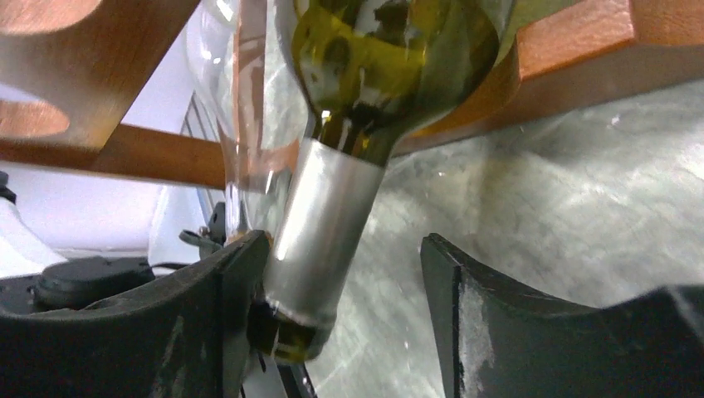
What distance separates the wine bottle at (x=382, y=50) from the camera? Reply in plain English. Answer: From the lens, the wine bottle at (x=382, y=50) is about 10.0 centimetres away.
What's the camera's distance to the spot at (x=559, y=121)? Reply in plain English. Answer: The distance between the camera and the spot at (x=559, y=121) comes out to 12.8 centimetres.
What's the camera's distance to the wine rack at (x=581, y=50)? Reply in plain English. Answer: The estimated depth of the wine rack at (x=581, y=50) from the camera is 8.7 centimetres.
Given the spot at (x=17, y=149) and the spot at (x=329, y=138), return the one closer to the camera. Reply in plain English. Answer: Looking at the spot at (x=17, y=149) and the spot at (x=329, y=138), what sits nearer the lens is the spot at (x=329, y=138).
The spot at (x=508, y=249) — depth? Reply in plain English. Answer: The spot at (x=508, y=249) sits 13.7 centimetres from the camera.
